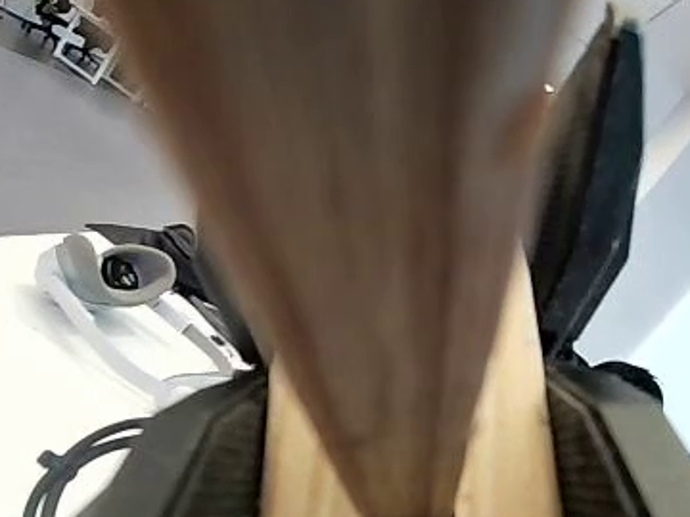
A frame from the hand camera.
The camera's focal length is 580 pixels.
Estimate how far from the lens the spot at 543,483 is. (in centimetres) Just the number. 7.1
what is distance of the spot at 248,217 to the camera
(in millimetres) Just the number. 51
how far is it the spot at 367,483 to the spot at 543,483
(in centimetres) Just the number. 2.5
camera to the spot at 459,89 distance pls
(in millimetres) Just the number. 48
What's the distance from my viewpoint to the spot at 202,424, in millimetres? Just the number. 71
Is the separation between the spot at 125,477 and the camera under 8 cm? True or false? true
